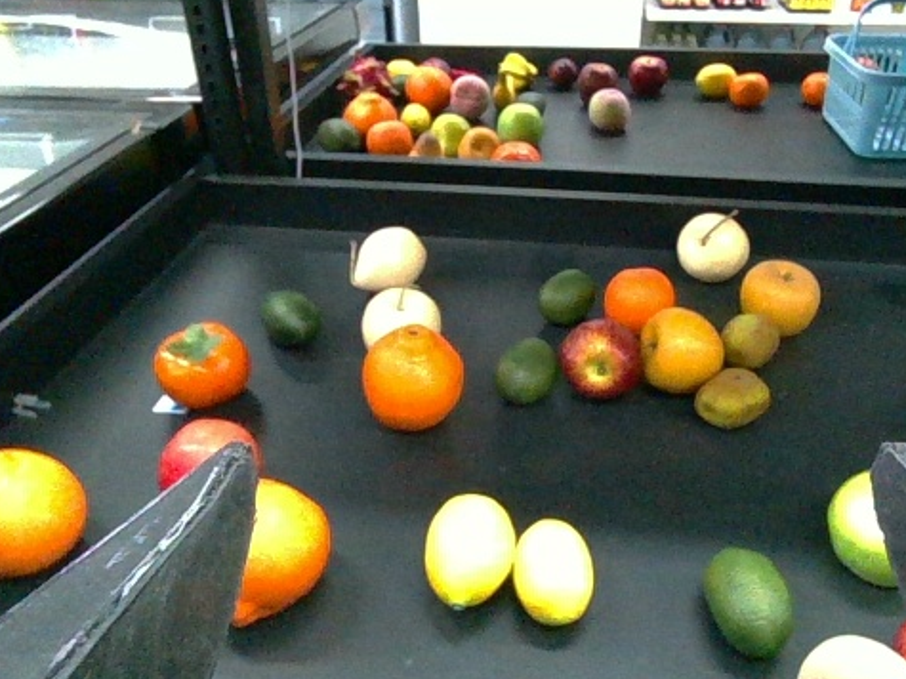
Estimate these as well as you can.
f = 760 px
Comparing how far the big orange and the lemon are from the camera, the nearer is the lemon.
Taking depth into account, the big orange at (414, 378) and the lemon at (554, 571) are 22.7 cm apart.
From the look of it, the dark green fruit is 51.4 cm from the camera.
